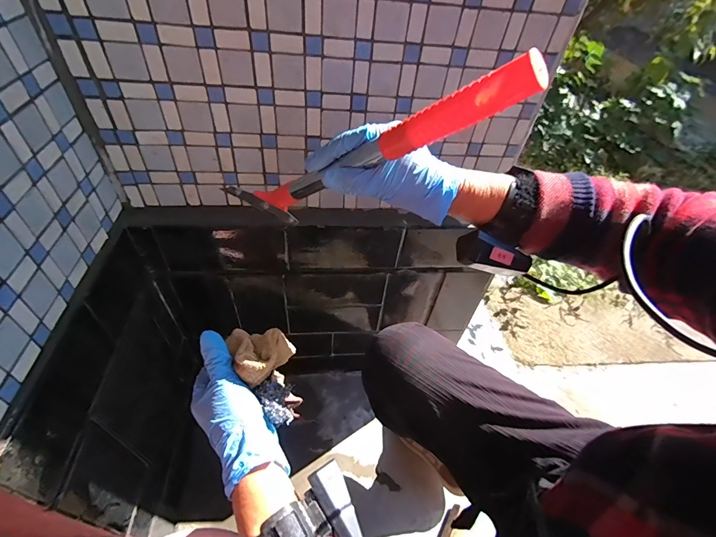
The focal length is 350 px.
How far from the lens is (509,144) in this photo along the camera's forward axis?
55.0cm

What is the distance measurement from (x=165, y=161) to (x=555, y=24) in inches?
21.62

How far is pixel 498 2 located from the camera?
0.415 m

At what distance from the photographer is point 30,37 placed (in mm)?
379

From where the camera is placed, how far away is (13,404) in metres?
0.345

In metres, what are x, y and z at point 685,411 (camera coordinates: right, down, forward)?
(1.080, 0.472, 1.139)

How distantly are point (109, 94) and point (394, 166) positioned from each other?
0.382 metres

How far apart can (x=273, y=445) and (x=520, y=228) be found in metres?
0.308

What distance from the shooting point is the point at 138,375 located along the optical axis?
1.859ft

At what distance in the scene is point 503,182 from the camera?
0.333m

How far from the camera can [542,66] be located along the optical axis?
21.0 centimetres

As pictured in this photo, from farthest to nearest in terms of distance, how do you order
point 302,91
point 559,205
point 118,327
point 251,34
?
point 118,327
point 302,91
point 251,34
point 559,205

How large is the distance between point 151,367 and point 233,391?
0.371 m

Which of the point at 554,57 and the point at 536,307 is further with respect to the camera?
the point at 536,307

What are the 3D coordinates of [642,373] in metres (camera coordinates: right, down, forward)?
(0.980, 0.362, 1.193)

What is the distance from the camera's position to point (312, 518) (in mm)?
294

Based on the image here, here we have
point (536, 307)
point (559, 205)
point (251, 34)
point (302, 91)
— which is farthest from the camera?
point (536, 307)

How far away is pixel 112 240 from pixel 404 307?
2.550 ft

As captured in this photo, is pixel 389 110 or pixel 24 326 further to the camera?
pixel 389 110

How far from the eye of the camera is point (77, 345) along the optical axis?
0.434 metres

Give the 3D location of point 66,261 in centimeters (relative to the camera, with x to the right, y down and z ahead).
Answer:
(-34.7, -0.8, 41.8)

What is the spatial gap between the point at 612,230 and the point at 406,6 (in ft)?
1.089

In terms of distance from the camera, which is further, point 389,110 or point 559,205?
point 389,110
